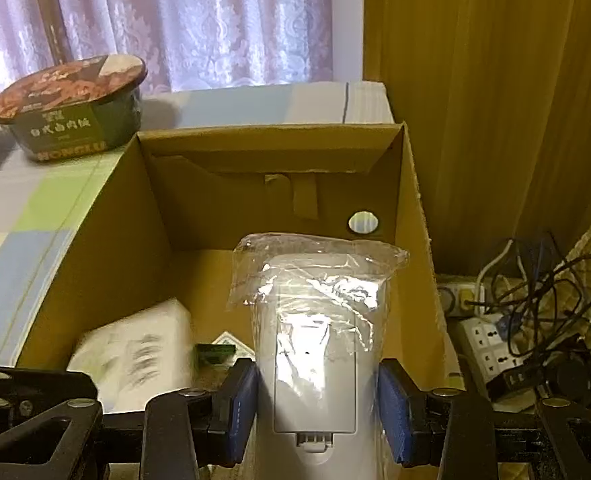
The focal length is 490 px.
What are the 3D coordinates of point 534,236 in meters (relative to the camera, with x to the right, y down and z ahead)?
(0.464, -0.009, 0.901)

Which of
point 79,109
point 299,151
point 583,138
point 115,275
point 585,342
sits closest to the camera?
point 115,275

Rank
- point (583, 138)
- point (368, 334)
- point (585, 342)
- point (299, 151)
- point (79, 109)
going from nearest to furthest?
point (368, 334) → point (299, 151) → point (79, 109) → point (585, 342) → point (583, 138)

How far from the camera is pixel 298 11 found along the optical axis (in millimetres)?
1431

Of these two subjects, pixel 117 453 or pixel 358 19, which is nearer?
pixel 117 453

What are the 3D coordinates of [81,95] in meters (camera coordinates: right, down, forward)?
(-0.254, -0.170, 0.539)

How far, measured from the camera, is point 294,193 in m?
0.409

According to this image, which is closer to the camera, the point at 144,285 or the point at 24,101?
the point at 144,285

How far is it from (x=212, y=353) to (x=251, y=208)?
0.442ft

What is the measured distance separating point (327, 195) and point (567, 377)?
19.96 inches

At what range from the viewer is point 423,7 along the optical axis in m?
0.612

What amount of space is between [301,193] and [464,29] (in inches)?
16.10

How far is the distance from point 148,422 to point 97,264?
26.3cm

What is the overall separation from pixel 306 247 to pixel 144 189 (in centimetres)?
27.9

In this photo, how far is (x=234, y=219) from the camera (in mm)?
436

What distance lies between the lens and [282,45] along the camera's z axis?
1514 mm

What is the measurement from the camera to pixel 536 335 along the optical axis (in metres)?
0.688

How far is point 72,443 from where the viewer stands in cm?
7.4

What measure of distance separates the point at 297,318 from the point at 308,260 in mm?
19

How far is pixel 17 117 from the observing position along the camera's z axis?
0.531m

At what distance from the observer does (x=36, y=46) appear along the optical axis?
1.414m

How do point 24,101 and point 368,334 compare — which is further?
point 24,101

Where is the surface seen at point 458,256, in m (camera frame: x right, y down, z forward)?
(0.316, 0.031, 0.940)
